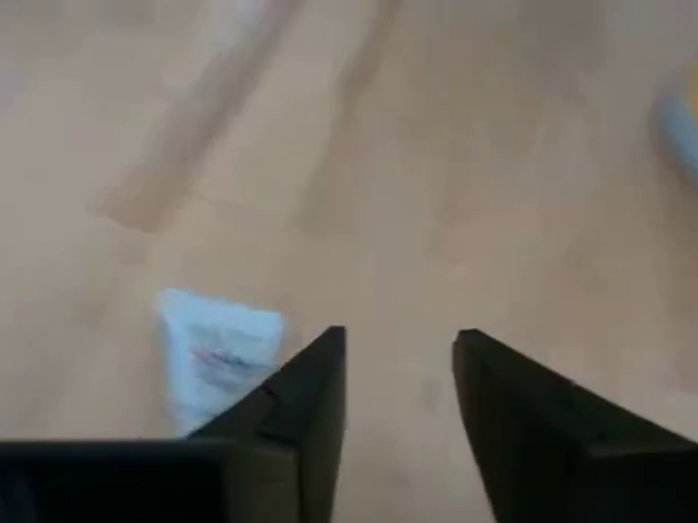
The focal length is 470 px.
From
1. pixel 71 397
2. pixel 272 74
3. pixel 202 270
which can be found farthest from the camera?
pixel 272 74

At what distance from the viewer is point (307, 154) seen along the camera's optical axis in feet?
0.668

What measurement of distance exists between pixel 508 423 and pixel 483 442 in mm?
13

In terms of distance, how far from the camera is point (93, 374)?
15.5 cm

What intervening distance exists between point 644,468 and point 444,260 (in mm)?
148

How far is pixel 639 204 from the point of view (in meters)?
0.211

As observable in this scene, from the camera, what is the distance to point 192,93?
212mm

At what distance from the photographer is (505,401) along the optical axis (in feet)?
0.254

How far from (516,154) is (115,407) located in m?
0.192

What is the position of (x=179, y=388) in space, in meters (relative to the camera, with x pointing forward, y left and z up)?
(0.153, 0.055, -0.041)

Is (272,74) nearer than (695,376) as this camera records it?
No

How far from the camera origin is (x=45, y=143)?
19.9 centimetres

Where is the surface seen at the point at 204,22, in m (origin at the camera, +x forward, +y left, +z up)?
(0.237, 0.073, 0.120)

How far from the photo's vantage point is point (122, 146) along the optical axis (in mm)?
201

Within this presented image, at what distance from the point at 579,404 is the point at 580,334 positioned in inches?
5.02

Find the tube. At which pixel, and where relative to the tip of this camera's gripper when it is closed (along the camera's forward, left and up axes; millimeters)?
(217,353), offset (50, 56, -12)

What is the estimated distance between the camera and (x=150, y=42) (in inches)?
8.87

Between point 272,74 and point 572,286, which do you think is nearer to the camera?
point 572,286
